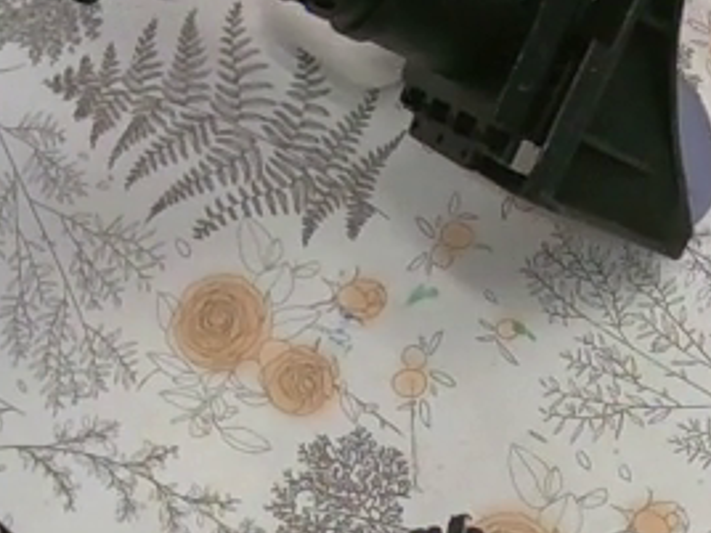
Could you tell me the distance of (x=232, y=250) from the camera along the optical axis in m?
0.427

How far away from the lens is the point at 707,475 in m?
0.356

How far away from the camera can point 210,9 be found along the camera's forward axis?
467 millimetres

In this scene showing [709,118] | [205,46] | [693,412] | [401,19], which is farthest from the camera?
[205,46]

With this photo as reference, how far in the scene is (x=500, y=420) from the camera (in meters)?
0.380

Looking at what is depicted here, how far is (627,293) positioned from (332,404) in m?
0.119

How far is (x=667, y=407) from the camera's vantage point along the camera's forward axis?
14.49 inches

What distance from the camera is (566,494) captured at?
365 mm

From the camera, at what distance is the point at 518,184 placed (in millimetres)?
314

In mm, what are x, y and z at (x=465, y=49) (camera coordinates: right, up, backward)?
(32, 61, -308)

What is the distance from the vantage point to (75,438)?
0.413 m

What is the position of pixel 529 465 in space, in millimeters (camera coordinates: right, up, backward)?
(64, -72, -372)

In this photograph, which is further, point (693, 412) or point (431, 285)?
point (431, 285)

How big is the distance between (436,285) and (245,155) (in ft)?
0.322

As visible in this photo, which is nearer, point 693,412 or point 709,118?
point 693,412

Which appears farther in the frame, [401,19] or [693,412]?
[693,412]

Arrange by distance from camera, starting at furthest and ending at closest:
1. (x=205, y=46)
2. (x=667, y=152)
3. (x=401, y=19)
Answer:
(x=205, y=46)
(x=667, y=152)
(x=401, y=19)

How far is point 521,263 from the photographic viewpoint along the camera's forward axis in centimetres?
39.9

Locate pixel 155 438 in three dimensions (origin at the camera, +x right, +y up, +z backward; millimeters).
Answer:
(-77, -67, -406)

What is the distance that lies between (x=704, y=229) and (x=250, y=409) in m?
0.185

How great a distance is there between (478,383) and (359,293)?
0.059m

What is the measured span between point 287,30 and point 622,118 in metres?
0.173

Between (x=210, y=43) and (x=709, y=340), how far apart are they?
0.788 ft
